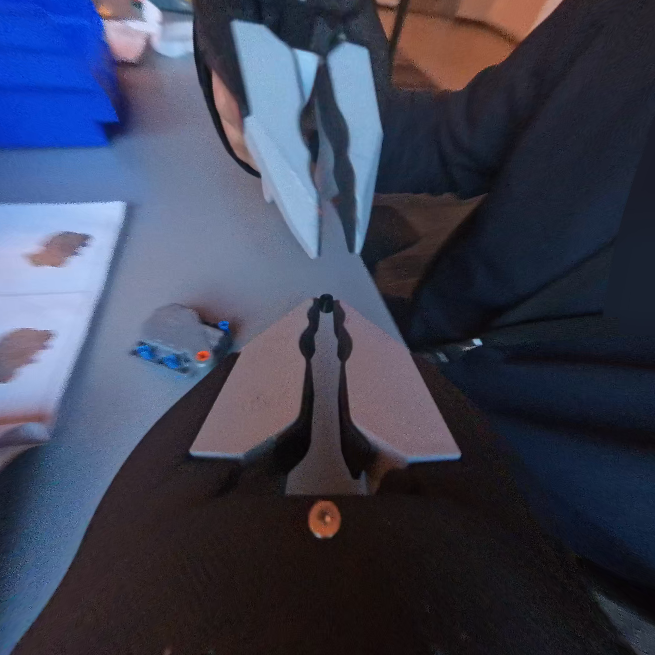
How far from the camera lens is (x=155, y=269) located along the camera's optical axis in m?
0.217

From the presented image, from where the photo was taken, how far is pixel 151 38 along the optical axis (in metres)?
0.452

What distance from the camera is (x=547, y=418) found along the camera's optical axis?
19.7 cm

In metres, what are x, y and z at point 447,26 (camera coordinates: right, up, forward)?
(1.673, 4.199, 3.833)

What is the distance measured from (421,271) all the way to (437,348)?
3.872 feet

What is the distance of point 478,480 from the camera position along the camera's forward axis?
0.195 feet

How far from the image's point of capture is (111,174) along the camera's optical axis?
0.269 metres

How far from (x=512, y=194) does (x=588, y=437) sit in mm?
187

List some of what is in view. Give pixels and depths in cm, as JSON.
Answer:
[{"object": "small black round Lego pin", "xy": [325, 304], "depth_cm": 14.8}, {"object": "blue box", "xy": [53, 71], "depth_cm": 23.1}, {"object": "grey Lego assembly", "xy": [184, 340], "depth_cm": 16.6}, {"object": "open instruction booklet", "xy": [53, 283], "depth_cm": 19.5}]

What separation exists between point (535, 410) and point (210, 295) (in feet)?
0.848

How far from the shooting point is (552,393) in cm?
19.2

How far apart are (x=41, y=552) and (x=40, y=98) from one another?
34.9 centimetres

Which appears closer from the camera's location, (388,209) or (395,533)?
(395,533)

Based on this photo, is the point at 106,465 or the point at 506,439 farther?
the point at 506,439

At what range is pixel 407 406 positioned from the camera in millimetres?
76

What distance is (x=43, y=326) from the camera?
6.98 inches

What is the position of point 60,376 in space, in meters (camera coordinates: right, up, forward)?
(-0.156, -0.029, 0.161)

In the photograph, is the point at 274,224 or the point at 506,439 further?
the point at 274,224
